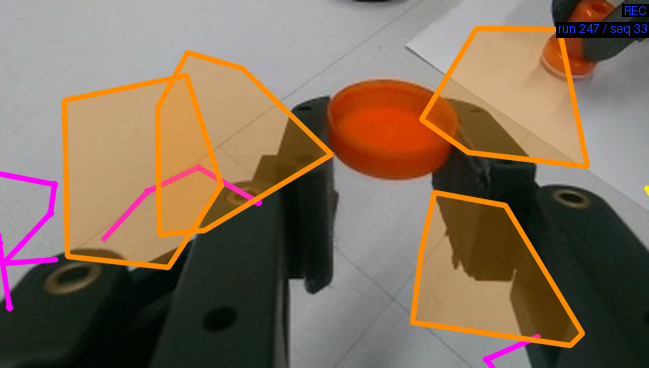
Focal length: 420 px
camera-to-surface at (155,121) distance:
18 cm
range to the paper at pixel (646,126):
18 cm
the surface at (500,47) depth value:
21 cm
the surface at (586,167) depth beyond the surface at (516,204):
10 cm
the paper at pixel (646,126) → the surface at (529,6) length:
9 cm
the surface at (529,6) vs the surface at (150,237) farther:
The surface at (529,6)
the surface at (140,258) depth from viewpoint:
15 cm
